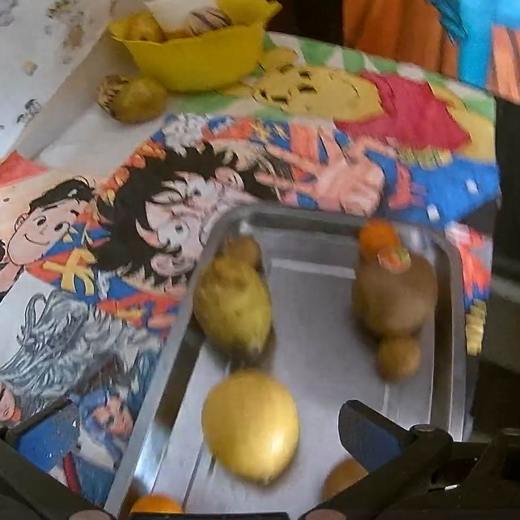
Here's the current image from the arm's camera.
In comparison to the greenish-yellow fruit near [234, 306], how is the yellow bowl near [198, 52] placed relative to the camera: closer or farther? Farther
Which side is the yellow bowl near [198, 52] on compared to the brown fruit near [392, 294] in the image, right or left? Left
The metal tray near [448, 281] stays put; if you carried the greenish-yellow fruit near [234, 306] there, would you move it right or left across the image? Right
With respect to the camera, is the round yellow fruit near [250, 423] moved farther or closer when it's brought to the yellow bowl near [198, 52]? Farther
With the brown fruit near [392, 294] as the goal, is the required motion of the round yellow fruit near [250, 423] to the left or to the right in the image? Right
For the brown fruit near [392, 294] to reach the yellow bowl near [198, 52], which depth direction relative to the camera is needed: farther or closer? Farther
The direction from the round yellow fruit near [250, 423] to the yellow bowl near [198, 52] in the image: down or up? Up
From what you can see, is the greenish-yellow fruit near [234, 306] too wide to fit between fingers opened to 0.1 meters? Reply YES or NO. NO
